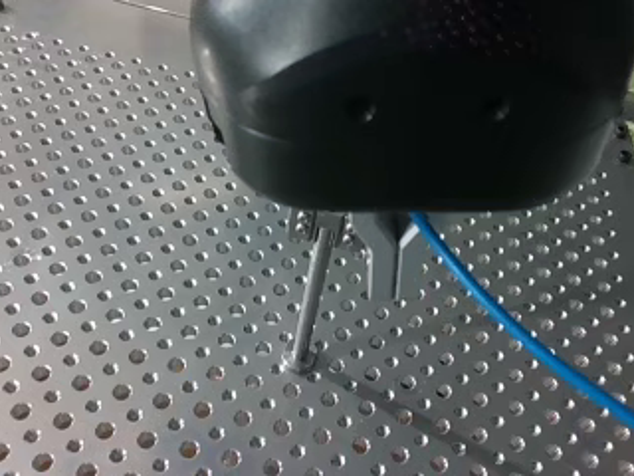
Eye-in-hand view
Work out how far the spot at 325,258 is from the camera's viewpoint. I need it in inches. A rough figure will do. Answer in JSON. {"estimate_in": 10}
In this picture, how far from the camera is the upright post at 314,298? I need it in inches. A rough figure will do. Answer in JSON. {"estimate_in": 11}
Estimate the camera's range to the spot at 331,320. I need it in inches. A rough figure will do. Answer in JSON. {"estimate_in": 13}
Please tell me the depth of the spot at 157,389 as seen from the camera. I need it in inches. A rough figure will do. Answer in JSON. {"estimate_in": 12}
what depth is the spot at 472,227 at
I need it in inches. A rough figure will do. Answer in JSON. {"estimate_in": 16}
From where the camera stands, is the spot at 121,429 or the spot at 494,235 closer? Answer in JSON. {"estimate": "spot at 121,429"}
